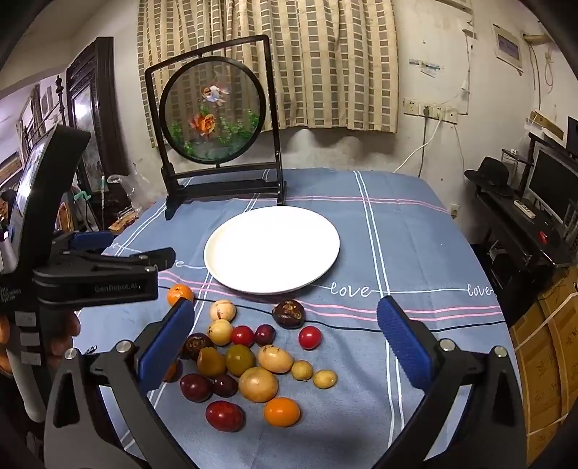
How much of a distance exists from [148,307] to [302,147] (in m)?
1.075

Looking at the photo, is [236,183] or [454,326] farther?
[236,183]

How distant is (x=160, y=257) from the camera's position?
153 mm

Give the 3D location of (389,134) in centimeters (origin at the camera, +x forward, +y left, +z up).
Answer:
(99.3, -54.0, 53.2)

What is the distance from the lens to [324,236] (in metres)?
0.435

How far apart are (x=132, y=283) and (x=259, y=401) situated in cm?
20.1

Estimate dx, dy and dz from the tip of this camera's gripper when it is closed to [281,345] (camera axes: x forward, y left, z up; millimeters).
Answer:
(148, 8, -114)

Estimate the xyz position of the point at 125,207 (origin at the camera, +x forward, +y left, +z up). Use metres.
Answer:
(1.293, 1.166, 0.198)

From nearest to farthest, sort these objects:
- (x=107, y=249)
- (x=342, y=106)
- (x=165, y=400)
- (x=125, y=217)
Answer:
(x=165, y=400)
(x=107, y=249)
(x=342, y=106)
(x=125, y=217)

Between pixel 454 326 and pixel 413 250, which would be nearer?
pixel 454 326

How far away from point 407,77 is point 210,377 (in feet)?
4.361

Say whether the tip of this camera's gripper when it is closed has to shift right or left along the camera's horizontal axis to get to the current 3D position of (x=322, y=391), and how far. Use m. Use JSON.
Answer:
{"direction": "right", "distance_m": 0.043}

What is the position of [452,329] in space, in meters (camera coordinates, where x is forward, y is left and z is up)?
(0.241, -0.248, -0.142)

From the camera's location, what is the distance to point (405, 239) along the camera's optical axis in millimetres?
410

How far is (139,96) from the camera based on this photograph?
40.70 inches

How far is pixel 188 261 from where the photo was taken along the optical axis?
1.414ft

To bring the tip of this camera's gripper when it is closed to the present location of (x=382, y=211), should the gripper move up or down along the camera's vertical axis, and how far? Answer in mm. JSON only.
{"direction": "up", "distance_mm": 94}

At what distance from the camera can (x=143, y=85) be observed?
91.3 cm

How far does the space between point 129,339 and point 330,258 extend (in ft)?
1.237

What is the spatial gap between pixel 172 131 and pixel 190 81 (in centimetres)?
15.2

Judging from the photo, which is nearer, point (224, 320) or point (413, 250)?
point (224, 320)

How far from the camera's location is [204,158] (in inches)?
22.02

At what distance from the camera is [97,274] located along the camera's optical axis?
3.46 inches

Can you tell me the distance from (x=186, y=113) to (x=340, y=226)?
485 millimetres

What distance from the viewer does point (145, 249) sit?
1.542 ft

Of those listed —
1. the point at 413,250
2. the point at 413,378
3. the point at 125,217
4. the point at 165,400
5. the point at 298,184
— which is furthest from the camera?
the point at 125,217

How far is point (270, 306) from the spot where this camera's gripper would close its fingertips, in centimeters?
22.0
